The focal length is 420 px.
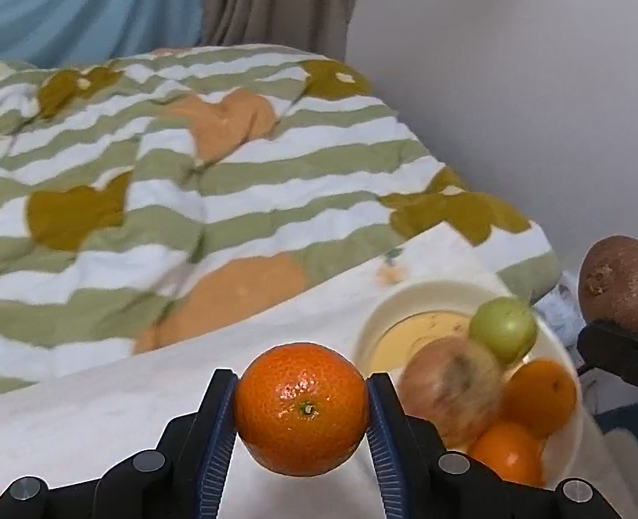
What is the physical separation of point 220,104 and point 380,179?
1.232 feet

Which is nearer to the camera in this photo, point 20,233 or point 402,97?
point 20,233

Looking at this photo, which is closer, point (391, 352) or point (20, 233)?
point (391, 352)

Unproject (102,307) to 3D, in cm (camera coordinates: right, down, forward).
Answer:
(-25.2, 5.5, 44.5)

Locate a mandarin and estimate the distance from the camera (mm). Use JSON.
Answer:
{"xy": [301, 408], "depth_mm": 97}

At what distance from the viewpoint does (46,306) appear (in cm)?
48.3

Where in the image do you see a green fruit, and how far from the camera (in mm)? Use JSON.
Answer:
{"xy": [502, 327], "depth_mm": 299}

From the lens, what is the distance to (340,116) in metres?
0.877

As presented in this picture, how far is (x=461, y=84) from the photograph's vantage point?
3.023 feet

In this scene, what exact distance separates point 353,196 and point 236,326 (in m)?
0.408

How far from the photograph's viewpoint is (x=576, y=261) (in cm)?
77.3

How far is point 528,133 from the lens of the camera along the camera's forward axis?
31.50 inches

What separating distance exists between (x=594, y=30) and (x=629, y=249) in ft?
2.357

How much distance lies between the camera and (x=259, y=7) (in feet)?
3.733

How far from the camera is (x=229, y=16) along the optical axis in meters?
1.123

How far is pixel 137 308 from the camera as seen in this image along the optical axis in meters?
0.466

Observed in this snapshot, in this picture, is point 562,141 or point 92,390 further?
point 562,141

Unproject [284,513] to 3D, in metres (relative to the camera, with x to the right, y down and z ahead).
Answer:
(-0.021, 0.160, 0.232)

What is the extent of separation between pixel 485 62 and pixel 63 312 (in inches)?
37.05

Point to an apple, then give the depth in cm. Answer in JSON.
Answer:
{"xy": [450, 388], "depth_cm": 23.9}

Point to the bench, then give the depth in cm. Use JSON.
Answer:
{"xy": [66, 425], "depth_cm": 23.8}
